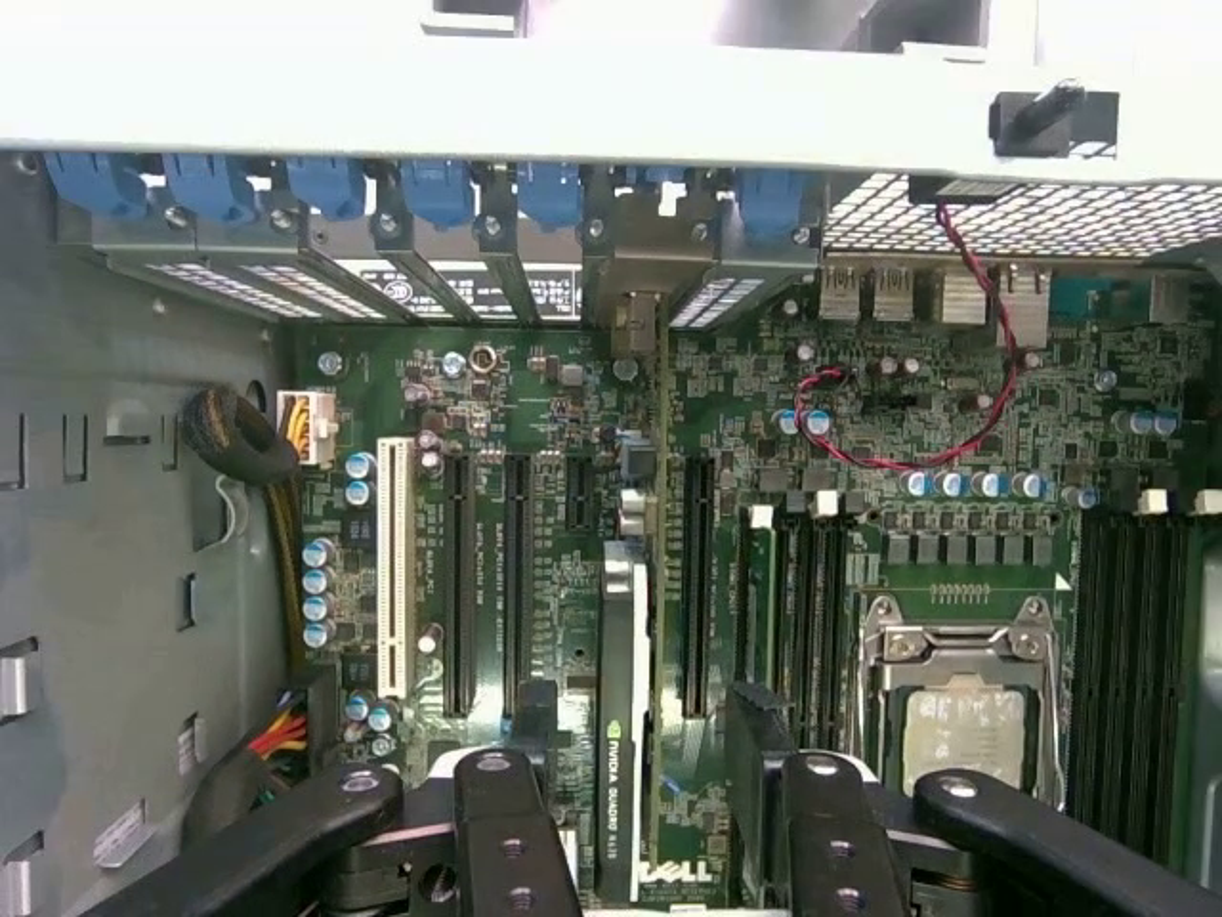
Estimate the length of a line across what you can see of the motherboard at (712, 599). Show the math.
Real span: about 30.8 cm
Edges: (307, 617), (1181, 579)
Span in the image = sqrt((1181 - 307)^2 + (617 - 579)^2) = 875 px
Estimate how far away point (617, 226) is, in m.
0.147
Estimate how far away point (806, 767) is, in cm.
10.3
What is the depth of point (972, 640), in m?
0.264
